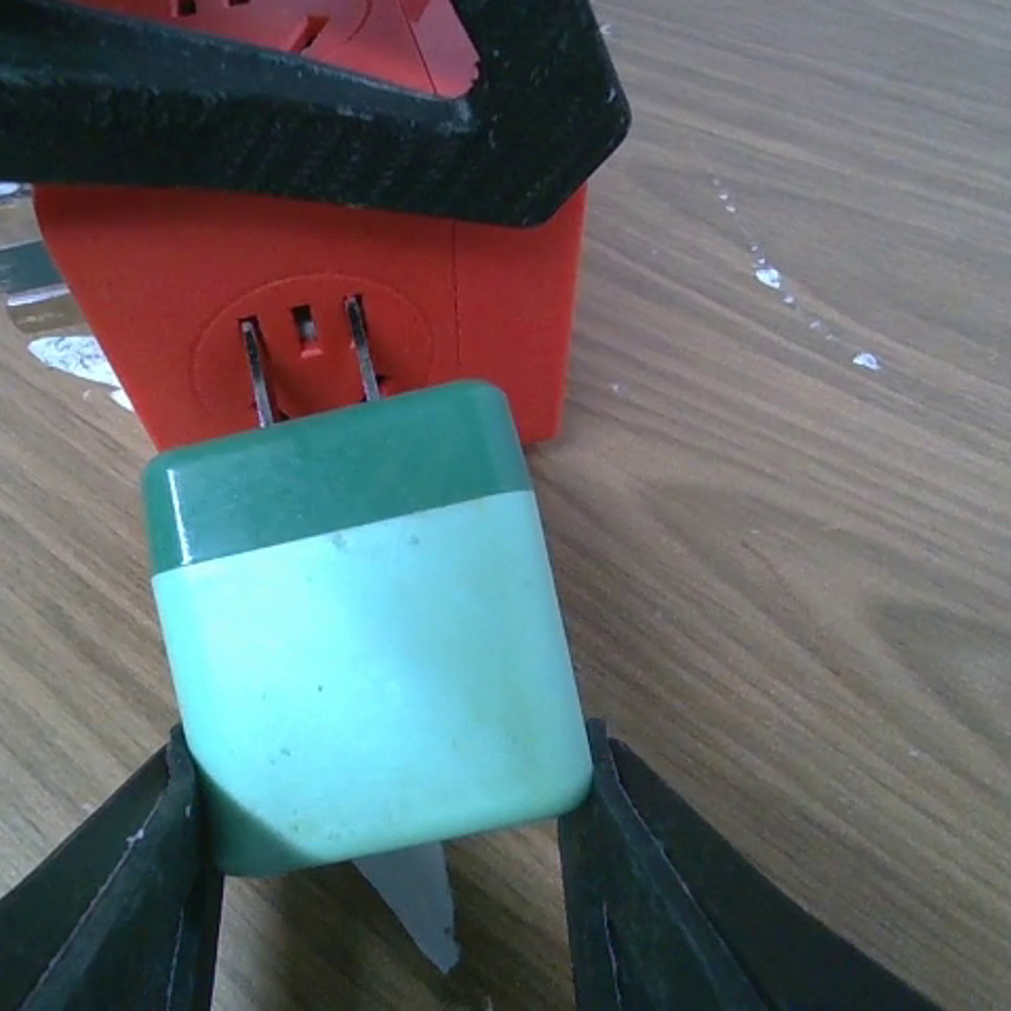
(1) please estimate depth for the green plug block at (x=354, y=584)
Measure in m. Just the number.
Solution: 0.081
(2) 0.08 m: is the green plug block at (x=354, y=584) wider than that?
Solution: nope
